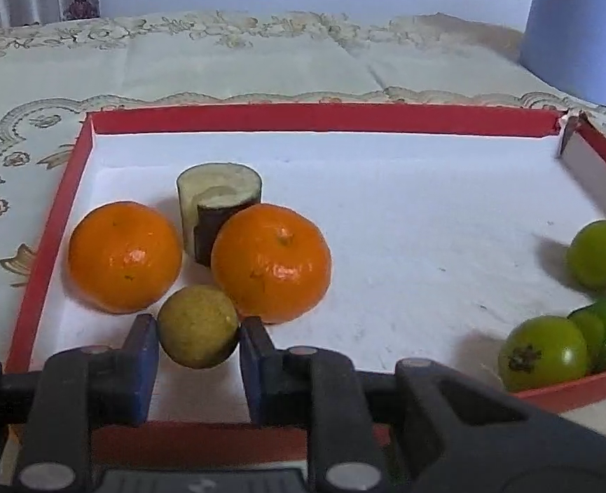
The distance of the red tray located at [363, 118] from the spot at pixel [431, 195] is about 6 centimeters.
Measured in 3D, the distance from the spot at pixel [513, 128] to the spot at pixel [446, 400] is 28 centimeters.
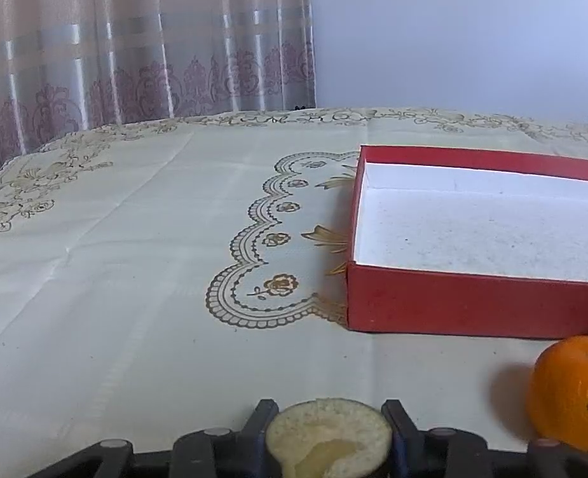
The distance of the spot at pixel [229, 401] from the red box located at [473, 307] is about 11 centimeters.
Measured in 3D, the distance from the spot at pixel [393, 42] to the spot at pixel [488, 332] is 117 centimeters.
